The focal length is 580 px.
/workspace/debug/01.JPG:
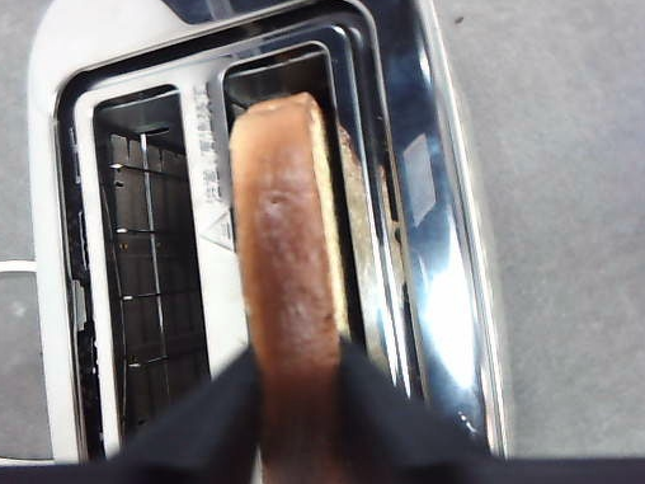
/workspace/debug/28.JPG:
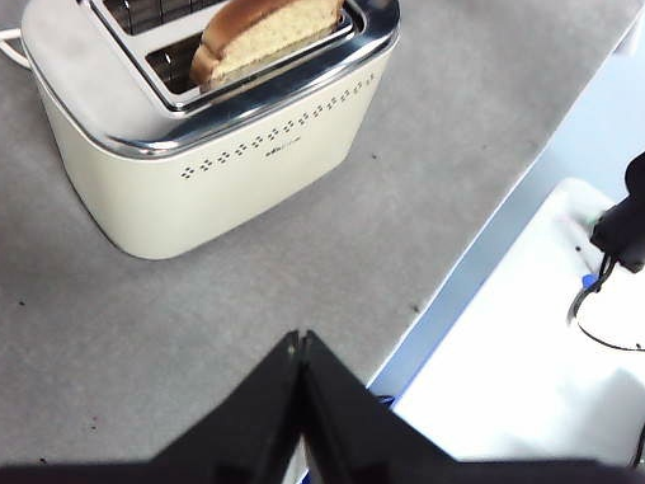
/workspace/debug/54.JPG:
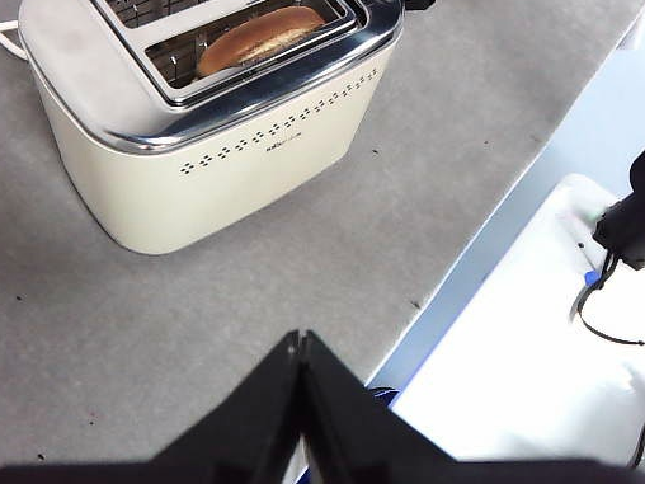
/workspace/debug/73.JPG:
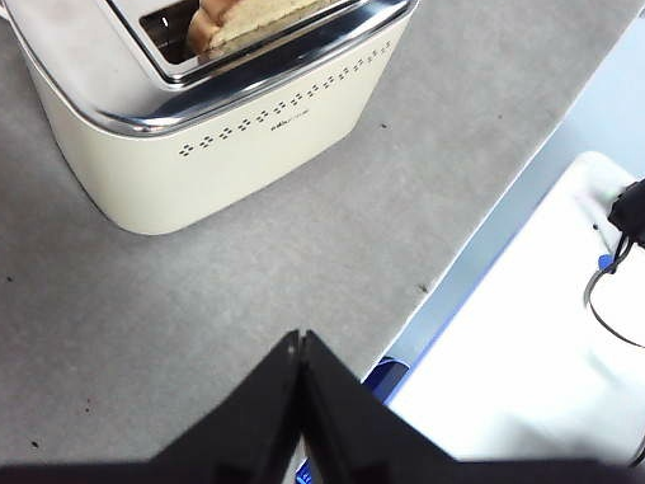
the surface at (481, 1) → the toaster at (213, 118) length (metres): 0.443
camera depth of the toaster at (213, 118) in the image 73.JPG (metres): 0.322
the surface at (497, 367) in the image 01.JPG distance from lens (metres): 0.167
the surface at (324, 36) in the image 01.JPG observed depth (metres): 0.178
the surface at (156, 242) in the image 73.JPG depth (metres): 0.466
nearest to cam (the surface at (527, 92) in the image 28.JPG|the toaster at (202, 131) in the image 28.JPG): toaster at (202, 131) in the image 28.JPG
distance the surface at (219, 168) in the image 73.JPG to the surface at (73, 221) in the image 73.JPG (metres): 0.151
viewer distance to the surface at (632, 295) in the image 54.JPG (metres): 0.575
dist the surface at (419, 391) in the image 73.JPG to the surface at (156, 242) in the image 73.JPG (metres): 0.247
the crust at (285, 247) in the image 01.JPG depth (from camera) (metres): 0.113
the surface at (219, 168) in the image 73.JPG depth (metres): 0.386
